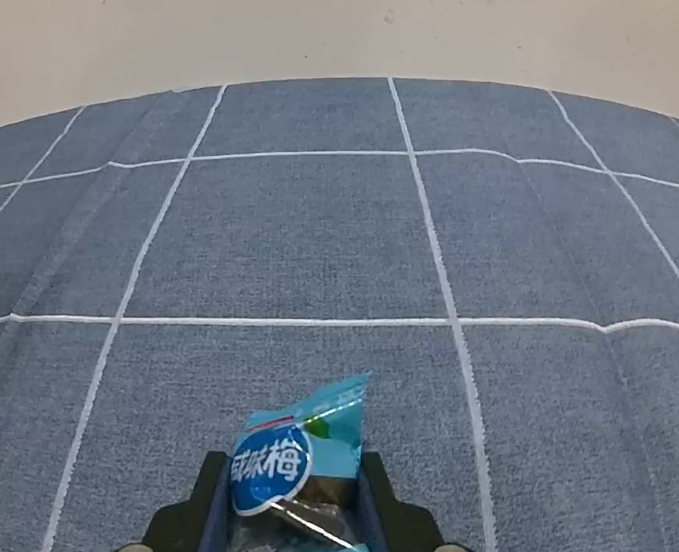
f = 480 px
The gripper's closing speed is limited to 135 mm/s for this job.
<question>From the camera's point of view, is pixel (161, 294) or pixel (617, 75) farther away?</question>
<answer>Pixel (617, 75) is the farther one.</answer>
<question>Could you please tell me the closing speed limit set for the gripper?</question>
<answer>The gripper's closing speed is limited to 135 mm/s.</answer>
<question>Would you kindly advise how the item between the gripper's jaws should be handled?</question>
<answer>Please hold it with a gentle, steady grip so that the thin wrapper does not tear and the contents are not crushed.</answer>
<question>Along the viewing direction, how far away is the blue plum-candy packet at (296, 494), in millimeters?</question>
<answer>That's 93 mm.</answer>
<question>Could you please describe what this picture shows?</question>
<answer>A gripper with dark jaws holds a small blue, partly clear snack packet with Chinese lettering above a blue-grey cloth with white grid lines, with a plain beige area beyond it.</answer>
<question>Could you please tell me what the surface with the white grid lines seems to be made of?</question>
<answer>Woven fabric</answer>
